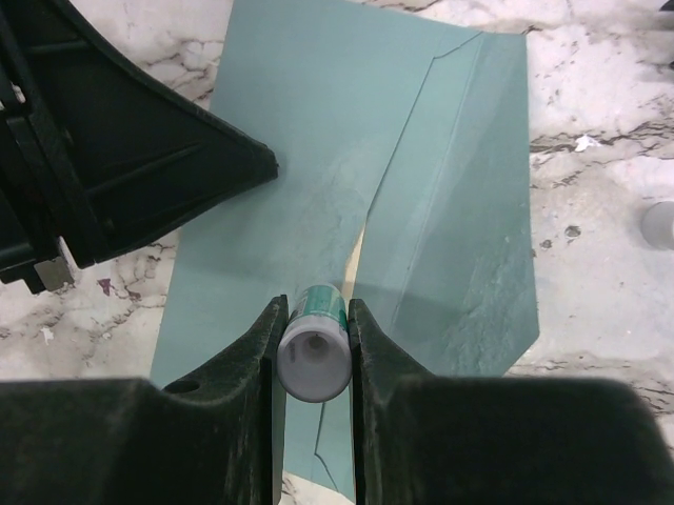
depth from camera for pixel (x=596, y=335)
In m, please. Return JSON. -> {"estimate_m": 0.182}
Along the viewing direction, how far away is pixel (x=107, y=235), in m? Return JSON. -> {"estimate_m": 0.136}
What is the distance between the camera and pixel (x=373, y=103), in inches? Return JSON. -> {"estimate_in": 7.2}
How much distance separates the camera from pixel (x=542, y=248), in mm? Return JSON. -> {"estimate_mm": 180}
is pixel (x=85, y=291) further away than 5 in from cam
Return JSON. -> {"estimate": true}
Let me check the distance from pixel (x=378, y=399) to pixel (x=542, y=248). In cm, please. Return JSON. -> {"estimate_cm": 14.7}
